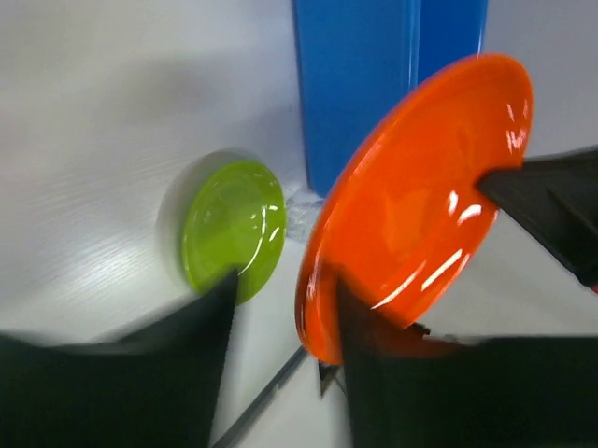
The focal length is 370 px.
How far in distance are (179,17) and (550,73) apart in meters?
0.588

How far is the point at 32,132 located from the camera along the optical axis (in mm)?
217

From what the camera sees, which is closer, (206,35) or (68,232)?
(68,232)

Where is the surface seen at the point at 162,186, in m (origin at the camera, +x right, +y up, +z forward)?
(-0.112, 0.034, 0.300)

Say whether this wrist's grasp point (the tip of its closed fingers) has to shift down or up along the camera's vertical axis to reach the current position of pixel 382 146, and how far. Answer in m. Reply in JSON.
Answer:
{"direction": "up", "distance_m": 0.046}

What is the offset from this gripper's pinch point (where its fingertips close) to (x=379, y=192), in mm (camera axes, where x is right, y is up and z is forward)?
(42, 32, 16)

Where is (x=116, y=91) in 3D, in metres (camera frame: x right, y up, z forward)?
(-0.128, 0.096, 0.255)

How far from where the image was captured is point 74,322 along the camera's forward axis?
25.8 cm

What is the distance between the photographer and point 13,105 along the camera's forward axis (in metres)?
0.207

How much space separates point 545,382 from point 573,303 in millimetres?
873

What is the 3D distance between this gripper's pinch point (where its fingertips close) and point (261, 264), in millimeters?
266

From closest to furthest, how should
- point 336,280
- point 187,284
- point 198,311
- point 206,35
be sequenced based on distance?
1. point 198,311
2. point 336,280
3. point 206,35
4. point 187,284

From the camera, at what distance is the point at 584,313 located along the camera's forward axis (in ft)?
2.344

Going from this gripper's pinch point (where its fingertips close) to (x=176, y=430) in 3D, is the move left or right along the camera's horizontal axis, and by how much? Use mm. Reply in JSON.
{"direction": "left", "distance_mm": 17}

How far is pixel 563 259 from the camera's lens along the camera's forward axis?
0.208 meters

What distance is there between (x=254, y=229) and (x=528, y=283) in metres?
0.640

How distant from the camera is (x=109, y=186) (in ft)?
0.863

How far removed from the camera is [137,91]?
26.8cm

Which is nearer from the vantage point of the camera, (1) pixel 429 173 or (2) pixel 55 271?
(1) pixel 429 173

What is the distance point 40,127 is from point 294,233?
30.9 centimetres

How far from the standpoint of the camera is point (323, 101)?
1.371 ft

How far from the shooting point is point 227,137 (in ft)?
1.158

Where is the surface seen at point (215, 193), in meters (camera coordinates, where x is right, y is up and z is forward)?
(-0.077, 0.031, 0.338)

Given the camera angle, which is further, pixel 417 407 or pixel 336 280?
pixel 336 280

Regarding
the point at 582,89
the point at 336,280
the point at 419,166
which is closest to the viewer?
the point at 336,280

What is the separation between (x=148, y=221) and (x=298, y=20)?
0.905 feet

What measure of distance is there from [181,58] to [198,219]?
0.134 m
